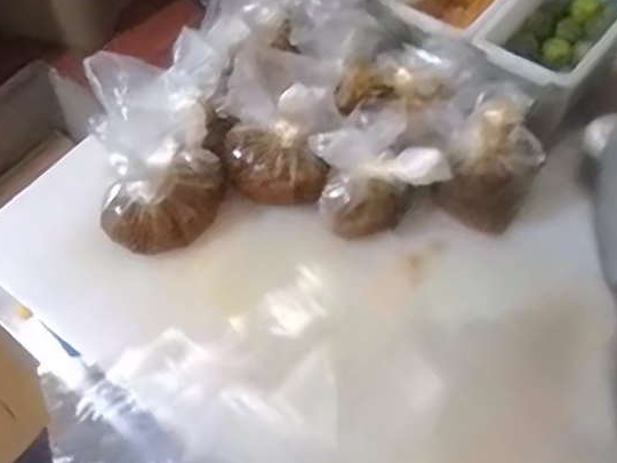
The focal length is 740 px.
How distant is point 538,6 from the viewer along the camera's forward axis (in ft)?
1.962

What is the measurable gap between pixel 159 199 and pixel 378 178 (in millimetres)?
144

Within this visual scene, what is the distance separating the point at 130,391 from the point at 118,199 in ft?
0.416

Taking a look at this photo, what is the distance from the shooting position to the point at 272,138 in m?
0.507

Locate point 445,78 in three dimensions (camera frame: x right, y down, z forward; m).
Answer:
(0.095, -0.109, 0.538)

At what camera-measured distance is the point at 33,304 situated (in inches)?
19.75

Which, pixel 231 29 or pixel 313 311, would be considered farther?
pixel 231 29

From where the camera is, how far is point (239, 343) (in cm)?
42.2

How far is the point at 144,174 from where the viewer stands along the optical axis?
485 millimetres

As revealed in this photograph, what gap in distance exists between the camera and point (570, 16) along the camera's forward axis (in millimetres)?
593

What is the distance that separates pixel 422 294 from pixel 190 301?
0.157m

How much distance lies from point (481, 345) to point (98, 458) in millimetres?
244

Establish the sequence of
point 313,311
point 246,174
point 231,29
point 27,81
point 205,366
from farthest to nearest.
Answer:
1. point 27,81
2. point 231,29
3. point 246,174
4. point 205,366
5. point 313,311

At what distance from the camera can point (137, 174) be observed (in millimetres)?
484

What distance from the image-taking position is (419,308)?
476 mm

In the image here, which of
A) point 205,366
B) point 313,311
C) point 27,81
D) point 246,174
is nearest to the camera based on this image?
point 313,311

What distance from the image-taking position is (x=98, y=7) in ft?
6.014

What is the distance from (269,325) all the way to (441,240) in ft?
0.537

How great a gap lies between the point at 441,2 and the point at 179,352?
1.165 feet

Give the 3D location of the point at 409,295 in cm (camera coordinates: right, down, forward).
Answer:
(6.2, 4.0, 47.9)

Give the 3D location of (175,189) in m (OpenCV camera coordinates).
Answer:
(-0.088, -0.028, 0.484)

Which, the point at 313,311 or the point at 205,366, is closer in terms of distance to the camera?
the point at 313,311

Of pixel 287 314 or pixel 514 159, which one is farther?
pixel 514 159
